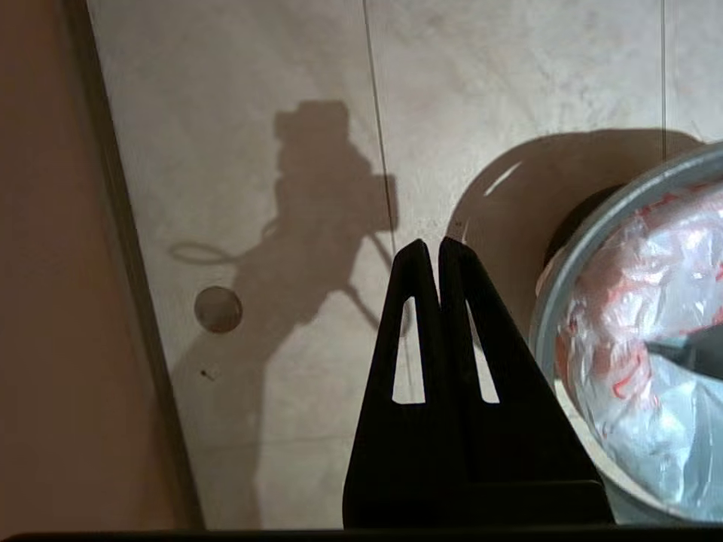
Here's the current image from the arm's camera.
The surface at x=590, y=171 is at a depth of 54.3 cm.
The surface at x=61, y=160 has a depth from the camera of 52.0 cm.
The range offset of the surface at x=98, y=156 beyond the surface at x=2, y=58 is 11.2 cm.
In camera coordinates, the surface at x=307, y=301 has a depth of 61.2 cm.
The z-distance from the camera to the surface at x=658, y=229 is 29.6 cm.
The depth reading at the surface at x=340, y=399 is 62.9 cm.
